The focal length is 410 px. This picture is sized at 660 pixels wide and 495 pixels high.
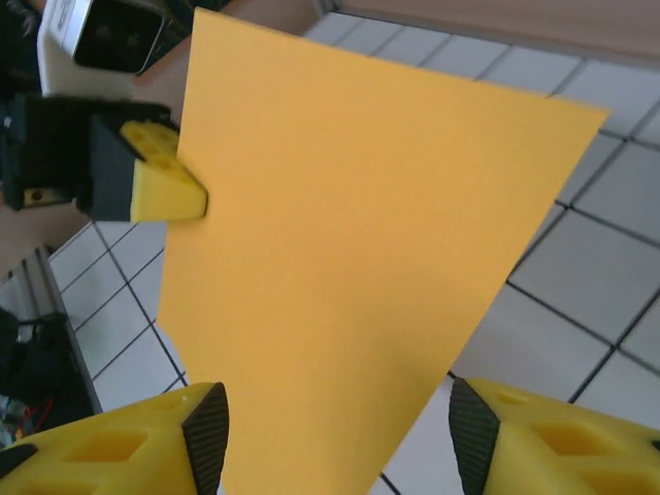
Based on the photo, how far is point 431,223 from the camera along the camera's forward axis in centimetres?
12.2

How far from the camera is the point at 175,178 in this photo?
21.1cm

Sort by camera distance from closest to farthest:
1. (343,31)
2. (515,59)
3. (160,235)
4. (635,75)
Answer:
(635,75)
(515,59)
(160,235)
(343,31)

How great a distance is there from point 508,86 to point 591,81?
8.9cm

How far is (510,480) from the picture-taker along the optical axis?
65 millimetres

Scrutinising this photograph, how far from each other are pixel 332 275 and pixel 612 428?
100 mm

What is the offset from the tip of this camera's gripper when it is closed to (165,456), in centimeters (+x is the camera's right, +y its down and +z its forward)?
(-2.8, -0.2, -2.9)

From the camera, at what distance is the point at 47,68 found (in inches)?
8.40

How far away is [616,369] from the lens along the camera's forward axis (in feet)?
1.012

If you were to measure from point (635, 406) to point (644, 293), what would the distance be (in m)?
0.093

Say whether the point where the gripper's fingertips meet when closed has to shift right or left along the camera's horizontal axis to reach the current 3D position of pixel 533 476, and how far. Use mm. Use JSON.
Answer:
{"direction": "right", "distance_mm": 27}

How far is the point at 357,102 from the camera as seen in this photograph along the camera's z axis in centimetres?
13.9

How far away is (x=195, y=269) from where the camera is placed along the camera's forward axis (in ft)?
0.756

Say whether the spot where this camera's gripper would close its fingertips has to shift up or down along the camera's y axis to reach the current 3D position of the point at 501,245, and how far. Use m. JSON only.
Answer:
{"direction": "up", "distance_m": 0.036}

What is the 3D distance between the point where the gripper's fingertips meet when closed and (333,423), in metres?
0.072

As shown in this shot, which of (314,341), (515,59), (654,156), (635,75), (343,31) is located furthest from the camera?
(343,31)

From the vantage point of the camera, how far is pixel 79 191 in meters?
0.238

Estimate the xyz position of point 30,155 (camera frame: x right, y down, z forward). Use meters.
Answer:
(-0.156, -0.050, 0.210)

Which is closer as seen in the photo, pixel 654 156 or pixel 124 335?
pixel 654 156

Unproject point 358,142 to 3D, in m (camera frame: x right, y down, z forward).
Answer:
(0.010, -0.038, 0.141)

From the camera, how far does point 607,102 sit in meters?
0.439

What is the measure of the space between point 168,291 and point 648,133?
1.530 ft

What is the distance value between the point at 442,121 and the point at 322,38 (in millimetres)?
731

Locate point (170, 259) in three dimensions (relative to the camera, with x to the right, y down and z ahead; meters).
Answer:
(-0.098, 0.005, 0.251)

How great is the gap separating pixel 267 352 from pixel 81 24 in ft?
0.599

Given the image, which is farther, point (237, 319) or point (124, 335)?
point (124, 335)
